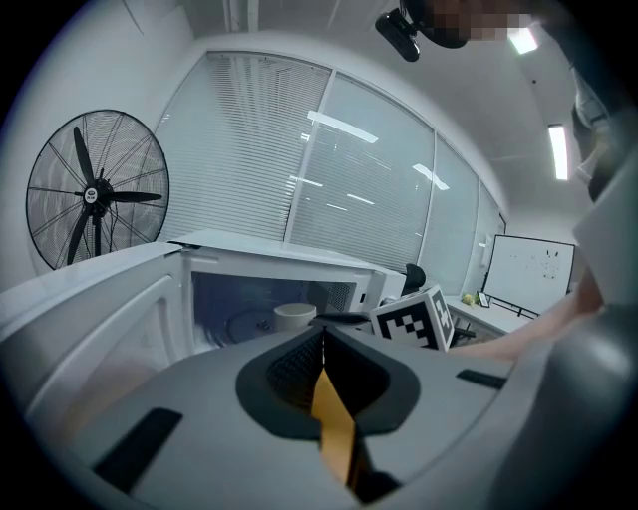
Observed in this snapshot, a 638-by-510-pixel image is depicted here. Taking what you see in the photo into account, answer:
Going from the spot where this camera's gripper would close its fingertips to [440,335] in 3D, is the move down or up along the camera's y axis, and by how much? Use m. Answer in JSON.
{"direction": "down", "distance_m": 0.023}

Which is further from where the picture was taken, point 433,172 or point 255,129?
point 433,172

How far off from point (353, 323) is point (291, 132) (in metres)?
1.042

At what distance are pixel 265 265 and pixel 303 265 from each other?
5.7 centimetres

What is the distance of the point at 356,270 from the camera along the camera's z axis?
291 mm

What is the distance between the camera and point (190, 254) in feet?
0.471

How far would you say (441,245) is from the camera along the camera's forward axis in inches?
49.09

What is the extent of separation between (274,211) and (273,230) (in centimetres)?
10.9

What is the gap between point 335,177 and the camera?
883 millimetres

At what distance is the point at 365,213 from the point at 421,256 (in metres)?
0.679

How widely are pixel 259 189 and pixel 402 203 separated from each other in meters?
1.010

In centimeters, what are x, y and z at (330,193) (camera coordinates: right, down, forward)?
(6.1, -37.6, 89.1)

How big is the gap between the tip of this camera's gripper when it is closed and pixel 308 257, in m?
0.141

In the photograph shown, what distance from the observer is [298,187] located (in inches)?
32.84

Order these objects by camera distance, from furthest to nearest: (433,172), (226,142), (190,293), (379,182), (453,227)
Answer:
(453,227) → (433,172) → (379,182) → (226,142) → (190,293)

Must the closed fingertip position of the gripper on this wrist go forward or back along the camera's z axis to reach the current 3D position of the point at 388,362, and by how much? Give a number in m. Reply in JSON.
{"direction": "back", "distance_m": 0.055}

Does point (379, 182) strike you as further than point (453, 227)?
No

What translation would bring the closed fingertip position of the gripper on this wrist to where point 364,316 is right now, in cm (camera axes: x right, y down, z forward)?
(6.1, 4.5, 11.3)

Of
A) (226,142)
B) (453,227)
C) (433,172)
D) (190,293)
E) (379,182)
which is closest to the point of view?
(190,293)

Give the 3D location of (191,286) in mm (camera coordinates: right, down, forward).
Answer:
(-165, 41, 157)

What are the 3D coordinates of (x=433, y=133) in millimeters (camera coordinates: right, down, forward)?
(1132, -1217, 1058)

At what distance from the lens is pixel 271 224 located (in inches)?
32.65

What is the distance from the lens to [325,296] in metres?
0.383

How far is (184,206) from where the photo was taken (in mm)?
670

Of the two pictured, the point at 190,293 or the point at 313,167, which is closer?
the point at 190,293

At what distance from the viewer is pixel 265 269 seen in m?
0.199

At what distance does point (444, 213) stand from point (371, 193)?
89.5cm
